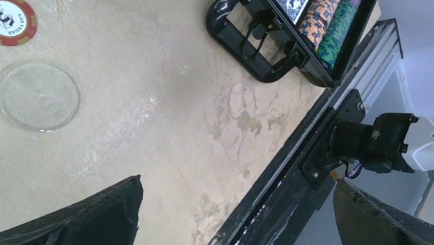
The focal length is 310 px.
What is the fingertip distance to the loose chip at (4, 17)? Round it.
~23 cm

